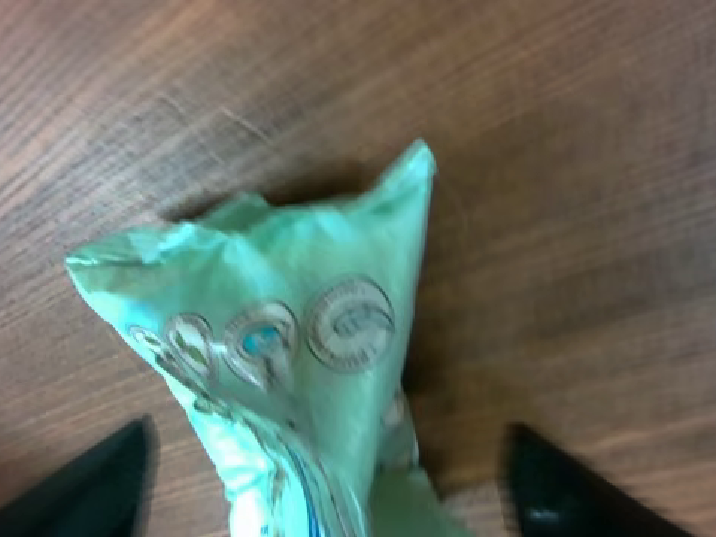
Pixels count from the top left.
Operator: What's the as-the-crow-flies distance from the spot at pixel (357, 287) to the spot at pixel (166, 187)?
A. 3.9 inches
B. 6.3 inches
C. 2.4 inches
Robot: C
Operator: How far away from the viewer does the spot at pixel (166, 187) sit?
A. 4.7 inches
B. 2.1 inches
Robot: A
Operator: What's the distance from my viewpoint to the spot at pixel (336, 67)?
A. 18.3 inches
B. 8.6 inches
C. 39.3 inches
D. 4.0 inches
Robot: D
